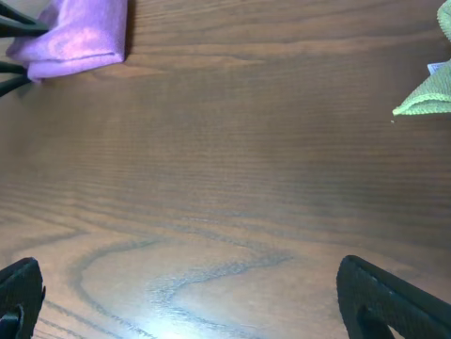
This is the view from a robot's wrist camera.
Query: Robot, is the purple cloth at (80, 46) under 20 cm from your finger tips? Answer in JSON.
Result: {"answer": false}
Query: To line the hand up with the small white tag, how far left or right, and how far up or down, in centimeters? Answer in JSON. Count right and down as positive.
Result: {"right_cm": 19.5, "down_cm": -4.5}
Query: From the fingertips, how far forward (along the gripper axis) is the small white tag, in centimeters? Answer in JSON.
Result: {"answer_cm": 17.9}
